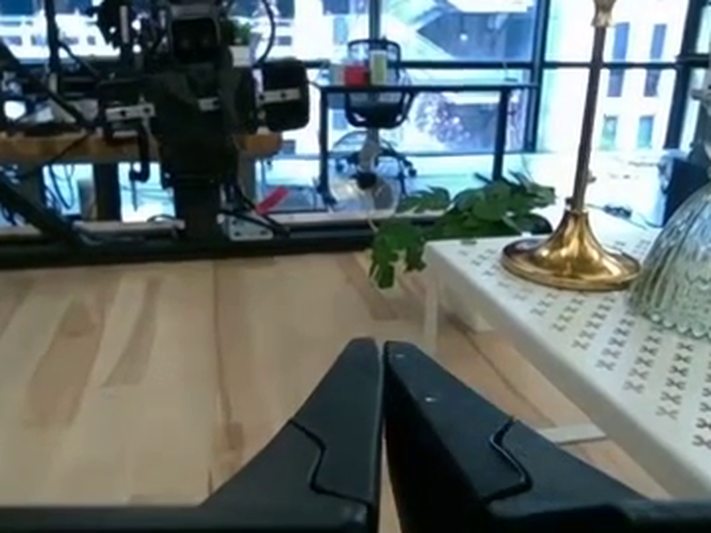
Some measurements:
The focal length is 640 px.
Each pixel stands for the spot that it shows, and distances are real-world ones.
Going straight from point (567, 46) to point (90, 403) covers sixteen feet.
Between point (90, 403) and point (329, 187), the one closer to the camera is point (90, 403).
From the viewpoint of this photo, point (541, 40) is fifteen feet away.
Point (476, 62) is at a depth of fifteen feet.
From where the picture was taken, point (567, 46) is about sixteen feet away.
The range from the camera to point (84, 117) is six feet.
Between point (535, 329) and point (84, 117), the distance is six feet.
